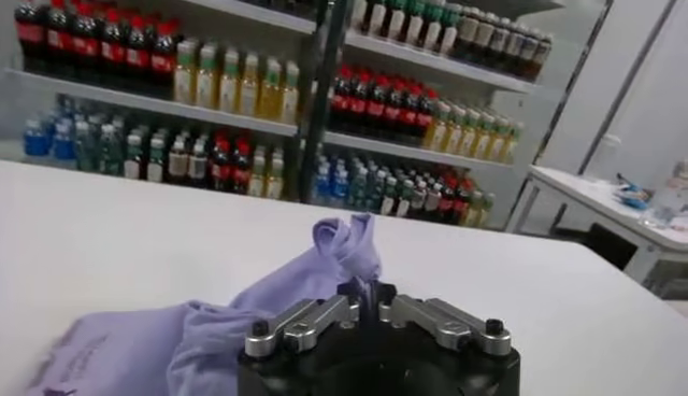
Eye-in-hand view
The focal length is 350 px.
the point at (144, 232) or the point at (163, 168) nearer camera: The point at (144, 232).
relative depth the point at (309, 61) wrt the point at (455, 297): 76.0 cm.
the point at (309, 61)–the point at (144, 232) distance: 97.5 cm.
